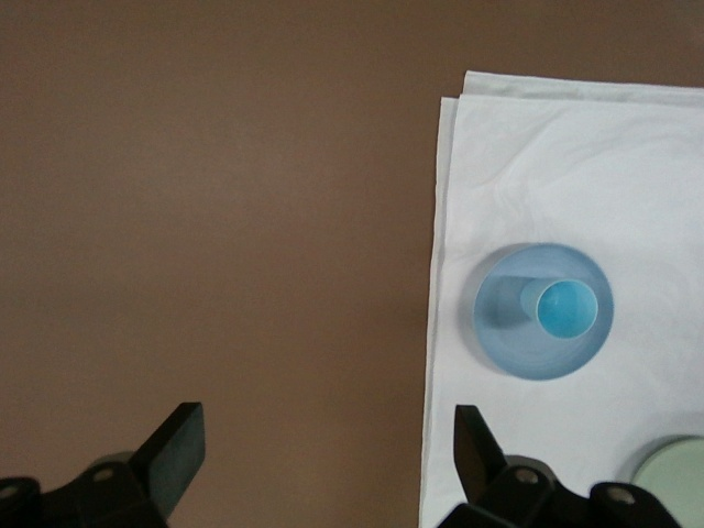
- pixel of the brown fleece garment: can't see any brown fleece garment
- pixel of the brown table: <221, 220>
